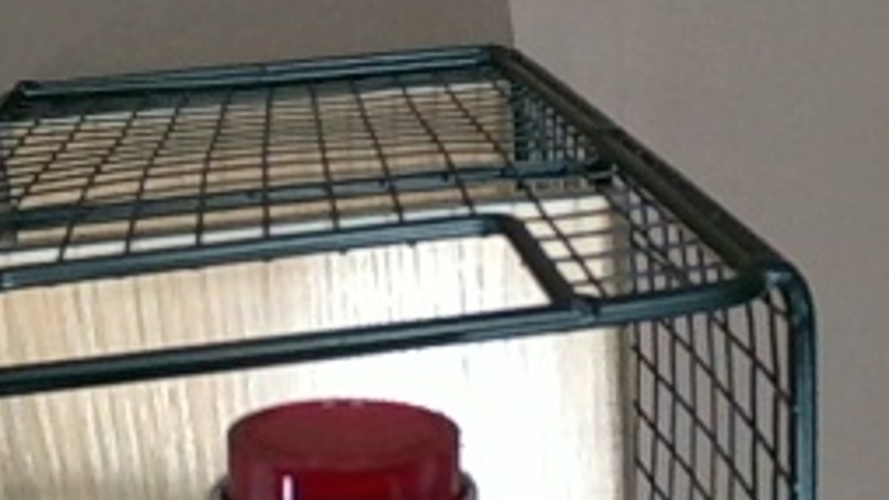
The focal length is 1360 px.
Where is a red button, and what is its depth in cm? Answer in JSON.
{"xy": [334, 463], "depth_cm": 13.0}
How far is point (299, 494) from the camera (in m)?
0.13
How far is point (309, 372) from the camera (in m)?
0.29
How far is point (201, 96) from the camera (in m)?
0.41
